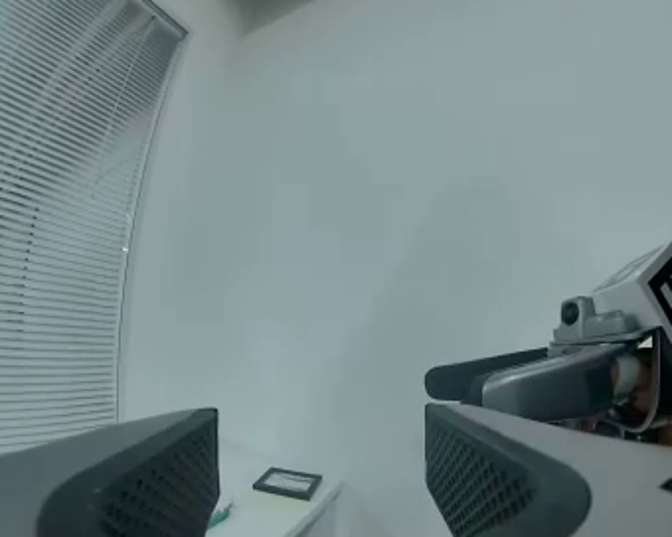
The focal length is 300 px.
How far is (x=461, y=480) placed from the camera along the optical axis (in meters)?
0.071

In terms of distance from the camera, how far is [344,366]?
2.698 feet

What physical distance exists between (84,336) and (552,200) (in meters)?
1.362

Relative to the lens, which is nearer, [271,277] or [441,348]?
[441,348]

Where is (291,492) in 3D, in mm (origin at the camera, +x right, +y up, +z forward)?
(-112, -566, 646)

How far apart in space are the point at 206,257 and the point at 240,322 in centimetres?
32.1

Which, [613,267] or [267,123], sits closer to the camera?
[613,267]

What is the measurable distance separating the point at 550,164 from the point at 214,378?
4.175 ft

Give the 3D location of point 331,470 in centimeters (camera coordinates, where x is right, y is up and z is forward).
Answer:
(-1.5, -59.5, 77.9)

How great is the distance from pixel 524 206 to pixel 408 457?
2.385 feet

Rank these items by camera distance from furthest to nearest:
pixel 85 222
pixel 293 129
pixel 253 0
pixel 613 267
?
pixel 253 0
pixel 293 129
pixel 85 222
pixel 613 267

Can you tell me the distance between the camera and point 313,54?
1098 millimetres

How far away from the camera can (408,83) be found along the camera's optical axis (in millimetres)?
876

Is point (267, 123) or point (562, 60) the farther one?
point (267, 123)

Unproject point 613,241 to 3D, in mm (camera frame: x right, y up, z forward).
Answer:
(684, 63, 576)

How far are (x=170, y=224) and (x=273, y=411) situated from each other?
76.2 centimetres

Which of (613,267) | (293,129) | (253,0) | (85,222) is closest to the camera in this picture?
(613,267)

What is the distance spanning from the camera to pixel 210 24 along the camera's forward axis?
3.747 ft

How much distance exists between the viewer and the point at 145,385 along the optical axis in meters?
0.878

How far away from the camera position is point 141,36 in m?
0.858

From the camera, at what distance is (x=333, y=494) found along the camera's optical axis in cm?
69.7

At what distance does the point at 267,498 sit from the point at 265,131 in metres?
1.230

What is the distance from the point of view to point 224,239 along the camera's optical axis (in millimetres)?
1109
